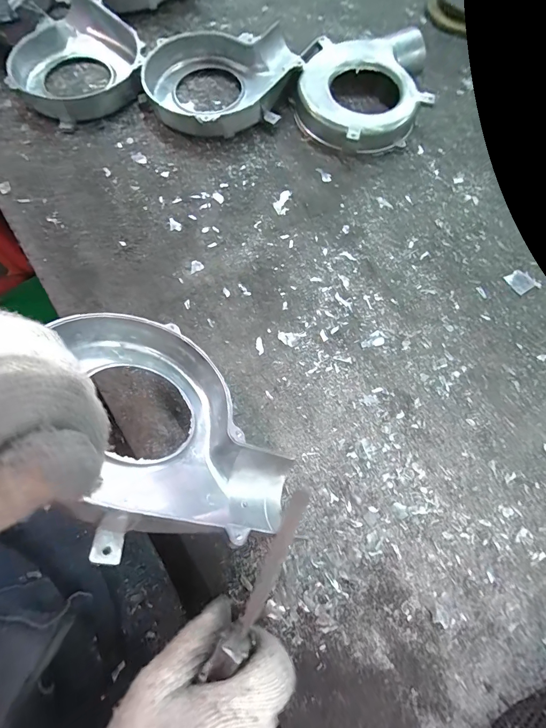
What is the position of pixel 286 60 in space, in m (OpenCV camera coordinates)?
(0.017, -0.374, 0.432)

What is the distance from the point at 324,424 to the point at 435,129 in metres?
0.382

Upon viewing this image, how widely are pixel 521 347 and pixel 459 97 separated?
33.2 centimetres

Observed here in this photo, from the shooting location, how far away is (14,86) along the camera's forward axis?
1.293 ft

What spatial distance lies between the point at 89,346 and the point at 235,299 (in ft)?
0.453

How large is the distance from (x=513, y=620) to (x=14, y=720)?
1.154 feet

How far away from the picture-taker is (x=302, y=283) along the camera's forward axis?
351 mm

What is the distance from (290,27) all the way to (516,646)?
0.714 metres

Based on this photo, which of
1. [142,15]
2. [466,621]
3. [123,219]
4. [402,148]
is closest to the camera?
[466,621]

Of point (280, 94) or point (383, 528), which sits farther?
point (280, 94)

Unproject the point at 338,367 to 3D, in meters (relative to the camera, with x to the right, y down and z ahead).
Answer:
(0.060, 0.003, 0.323)

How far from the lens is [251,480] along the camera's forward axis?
26.1 centimetres

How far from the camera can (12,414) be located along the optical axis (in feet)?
0.425

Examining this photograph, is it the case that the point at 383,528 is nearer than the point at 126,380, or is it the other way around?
the point at 383,528

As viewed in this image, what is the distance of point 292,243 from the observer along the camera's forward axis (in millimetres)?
365

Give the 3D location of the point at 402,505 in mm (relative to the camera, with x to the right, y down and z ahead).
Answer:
(105, 115, 285)

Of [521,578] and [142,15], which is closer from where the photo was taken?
[521,578]

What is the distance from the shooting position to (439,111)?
42.9 cm

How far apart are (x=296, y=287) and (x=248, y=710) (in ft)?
1.018

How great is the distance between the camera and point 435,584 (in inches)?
10.52

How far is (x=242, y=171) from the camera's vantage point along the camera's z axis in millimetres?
393

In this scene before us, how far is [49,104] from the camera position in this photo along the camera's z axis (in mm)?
395

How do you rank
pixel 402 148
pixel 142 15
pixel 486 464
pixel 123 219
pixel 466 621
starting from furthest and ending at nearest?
pixel 142 15 → pixel 402 148 → pixel 123 219 → pixel 486 464 → pixel 466 621
